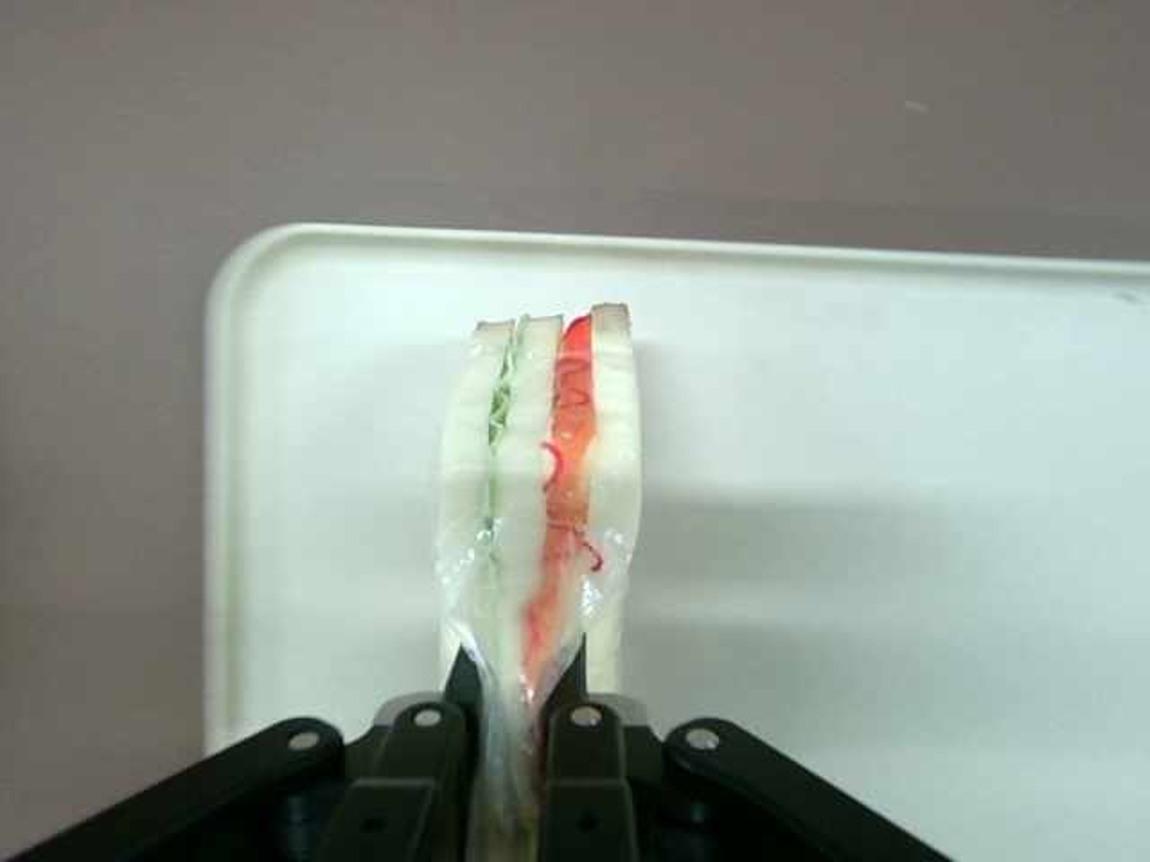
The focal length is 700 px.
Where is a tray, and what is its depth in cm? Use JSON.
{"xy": [892, 557], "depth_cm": 25.4}
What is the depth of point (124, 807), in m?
0.094
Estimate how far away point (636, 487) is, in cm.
15.2
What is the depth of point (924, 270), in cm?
24.8
